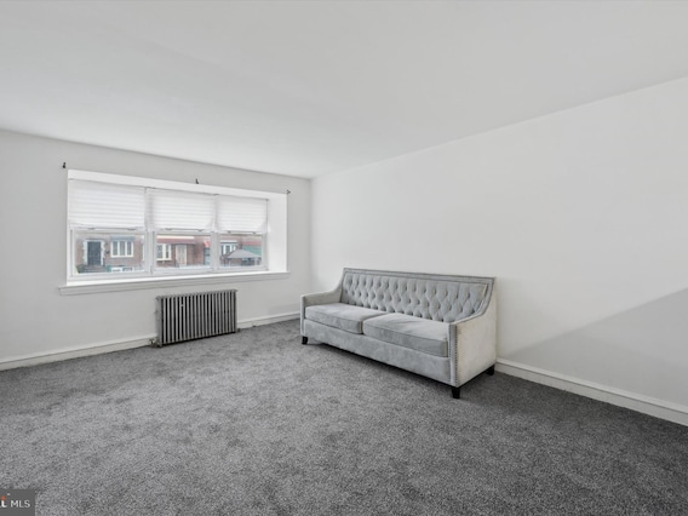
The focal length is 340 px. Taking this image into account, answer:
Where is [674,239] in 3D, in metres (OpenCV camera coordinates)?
(2.44, -0.14, 2.57)

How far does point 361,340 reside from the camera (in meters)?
3.72

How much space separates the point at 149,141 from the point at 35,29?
1978mm

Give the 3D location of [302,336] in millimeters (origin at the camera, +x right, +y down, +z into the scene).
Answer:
(-551, 1025, 4492)

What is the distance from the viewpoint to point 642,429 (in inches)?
96.2

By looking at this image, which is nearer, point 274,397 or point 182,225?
point 274,397

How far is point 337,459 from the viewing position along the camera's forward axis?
205 cm

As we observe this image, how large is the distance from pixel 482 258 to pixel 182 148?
3.70 meters

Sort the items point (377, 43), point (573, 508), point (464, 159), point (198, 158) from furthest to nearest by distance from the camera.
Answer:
point (198, 158), point (464, 159), point (377, 43), point (573, 508)

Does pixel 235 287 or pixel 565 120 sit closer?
pixel 565 120

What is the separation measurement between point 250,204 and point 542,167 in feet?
13.9

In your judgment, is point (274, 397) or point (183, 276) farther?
point (183, 276)

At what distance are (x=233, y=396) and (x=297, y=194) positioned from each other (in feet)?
12.3

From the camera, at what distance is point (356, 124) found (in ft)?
11.0

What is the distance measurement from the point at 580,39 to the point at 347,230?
3.66 metres

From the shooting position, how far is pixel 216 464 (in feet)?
6.54

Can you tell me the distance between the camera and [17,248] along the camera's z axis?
3.54 m

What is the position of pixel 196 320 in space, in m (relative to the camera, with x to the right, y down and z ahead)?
(-2.00, 0.85, 4.62)

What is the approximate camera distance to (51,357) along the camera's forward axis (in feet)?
12.2

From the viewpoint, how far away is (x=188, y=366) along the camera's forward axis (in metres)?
3.62

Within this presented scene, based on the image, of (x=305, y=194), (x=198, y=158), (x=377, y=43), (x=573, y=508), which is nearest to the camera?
(x=573, y=508)

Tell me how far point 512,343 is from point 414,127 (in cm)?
239

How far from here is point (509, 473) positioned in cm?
195
